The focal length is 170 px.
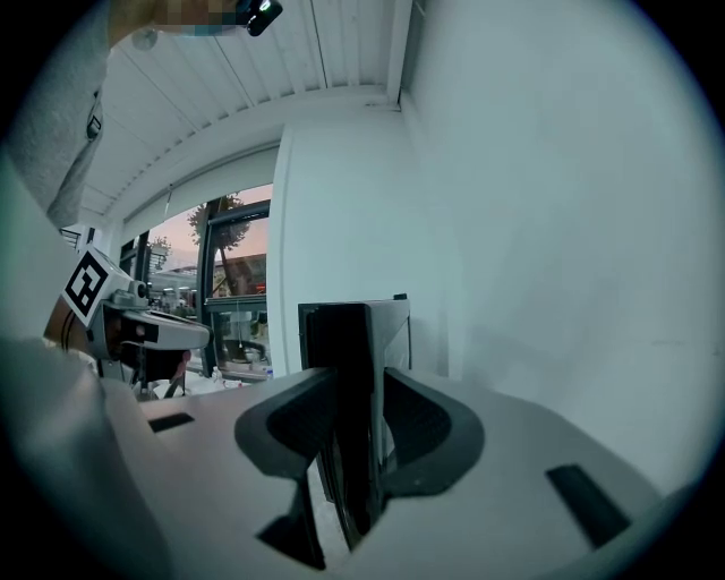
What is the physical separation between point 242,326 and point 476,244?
68.36 inches

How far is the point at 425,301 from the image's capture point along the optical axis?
913 millimetres

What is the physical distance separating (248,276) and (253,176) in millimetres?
930

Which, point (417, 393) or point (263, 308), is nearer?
point (417, 393)

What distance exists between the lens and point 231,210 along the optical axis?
1273mm

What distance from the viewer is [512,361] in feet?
1.42

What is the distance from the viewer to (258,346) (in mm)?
1291

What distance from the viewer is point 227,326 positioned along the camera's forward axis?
1.31 m

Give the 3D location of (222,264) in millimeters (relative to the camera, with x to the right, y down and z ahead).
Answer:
(-1304, -220, 1313)

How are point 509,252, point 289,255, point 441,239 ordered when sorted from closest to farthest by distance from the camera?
point 509,252, point 441,239, point 289,255

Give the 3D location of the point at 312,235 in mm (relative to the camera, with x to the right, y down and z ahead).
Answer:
(-308, -319, 976)

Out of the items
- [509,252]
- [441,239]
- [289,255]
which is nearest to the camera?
[509,252]

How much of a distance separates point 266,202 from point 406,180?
3.755ft

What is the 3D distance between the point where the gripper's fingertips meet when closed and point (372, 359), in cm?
1.4

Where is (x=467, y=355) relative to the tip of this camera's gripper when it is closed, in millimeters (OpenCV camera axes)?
(490, 259, 591)

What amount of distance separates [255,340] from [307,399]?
1.56 m

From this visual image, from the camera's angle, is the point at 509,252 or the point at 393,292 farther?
the point at 393,292

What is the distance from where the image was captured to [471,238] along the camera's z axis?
2.077ft

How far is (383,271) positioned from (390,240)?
7.20 inches

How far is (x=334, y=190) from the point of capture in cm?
99.1

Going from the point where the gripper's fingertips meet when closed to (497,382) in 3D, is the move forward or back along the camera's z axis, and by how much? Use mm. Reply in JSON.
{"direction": "forward", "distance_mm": 384}

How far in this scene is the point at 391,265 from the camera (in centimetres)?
93.9

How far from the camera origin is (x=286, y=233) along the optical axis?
986 millimetres

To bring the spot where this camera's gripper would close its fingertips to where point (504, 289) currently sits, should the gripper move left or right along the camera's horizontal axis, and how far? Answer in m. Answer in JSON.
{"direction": "right", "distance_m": 0.482}

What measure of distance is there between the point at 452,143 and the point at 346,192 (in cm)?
65.7

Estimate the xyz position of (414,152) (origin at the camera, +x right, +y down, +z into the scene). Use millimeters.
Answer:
(354, -955, 990)

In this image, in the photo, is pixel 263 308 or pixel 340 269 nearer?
pixel 340 269
